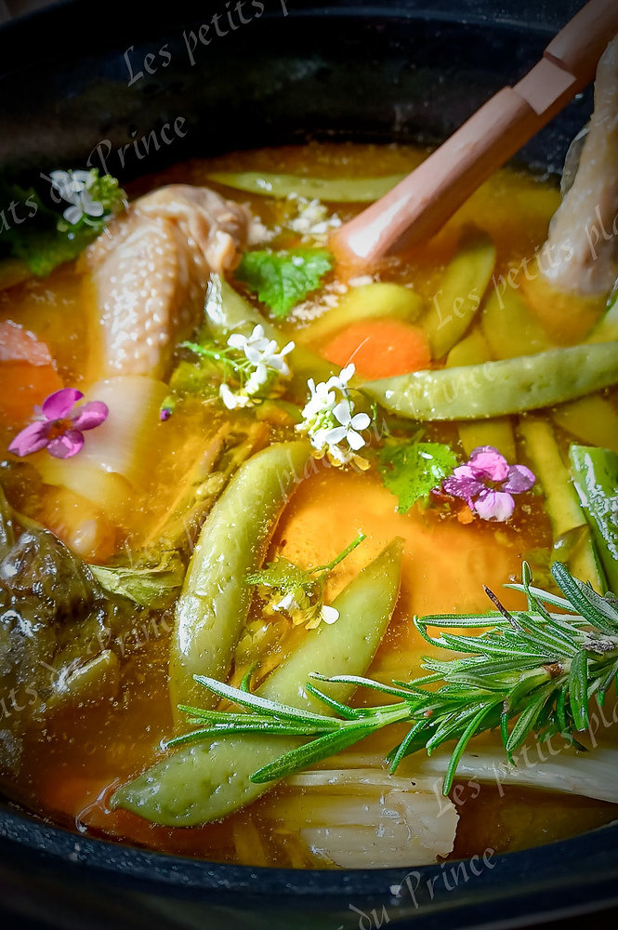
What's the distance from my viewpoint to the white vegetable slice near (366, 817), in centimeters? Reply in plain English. The range from the camera to the white vegetable slice near (366, 817) is 18.9 cm.
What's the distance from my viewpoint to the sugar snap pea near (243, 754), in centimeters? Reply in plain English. The range from the camera to the sugar snap pea near (243, 754) is 19.0 cm.
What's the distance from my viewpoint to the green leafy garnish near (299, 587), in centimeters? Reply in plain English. The range from the camera to the green leafy garnish near (299, 587) is 21.2 cm.
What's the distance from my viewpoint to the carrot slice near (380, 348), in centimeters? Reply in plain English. The range from the camera to the carrot slice near (380, 348) is 25.9 cm.
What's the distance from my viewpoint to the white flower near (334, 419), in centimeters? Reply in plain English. The range from the camera to the white flower near (334, 419) is 23.4 cm.
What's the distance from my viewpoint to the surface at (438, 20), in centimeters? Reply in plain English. The range from the camera to the surface at (438, 20) is 27.8 cm.
